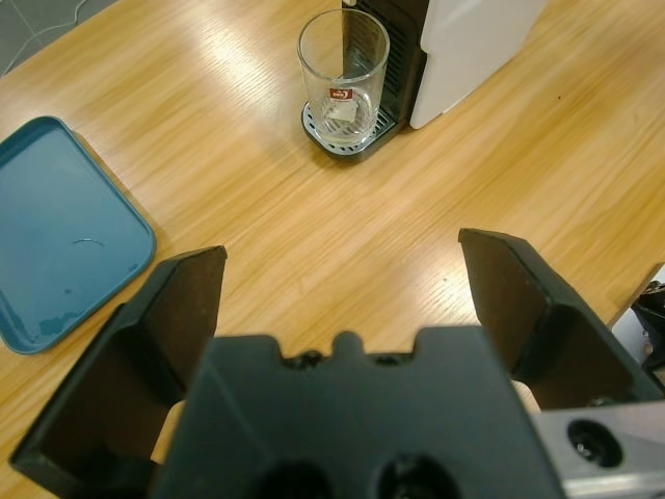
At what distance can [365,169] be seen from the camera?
13.13 inches

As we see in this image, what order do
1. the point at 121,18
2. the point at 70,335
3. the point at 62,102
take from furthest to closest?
the point at 121,18
the point at 62,102
the point at 70,335

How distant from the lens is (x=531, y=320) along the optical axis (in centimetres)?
7.9

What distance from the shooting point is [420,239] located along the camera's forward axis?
31.3 cm

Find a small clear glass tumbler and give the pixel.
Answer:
(343, 74)

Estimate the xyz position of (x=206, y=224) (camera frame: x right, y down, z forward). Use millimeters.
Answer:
(-138, -47, 319)

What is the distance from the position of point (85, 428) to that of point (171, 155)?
13.65 inches

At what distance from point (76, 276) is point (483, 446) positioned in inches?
15.16

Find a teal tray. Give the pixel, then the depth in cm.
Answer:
[56, 243], 31.2 cm

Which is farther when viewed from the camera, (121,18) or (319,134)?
(121,18)

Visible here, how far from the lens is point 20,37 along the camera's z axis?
1.32 metres

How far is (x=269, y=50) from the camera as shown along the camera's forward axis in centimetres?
37.4

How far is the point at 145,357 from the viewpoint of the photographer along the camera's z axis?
0.08 metres

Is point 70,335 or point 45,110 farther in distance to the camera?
point 45,110

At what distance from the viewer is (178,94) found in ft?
1.18

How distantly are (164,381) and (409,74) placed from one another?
28.6 cm

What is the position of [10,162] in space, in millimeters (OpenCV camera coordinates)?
(-372, -121, 335)

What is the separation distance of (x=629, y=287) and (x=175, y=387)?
39.5cm

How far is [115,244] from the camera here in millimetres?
311
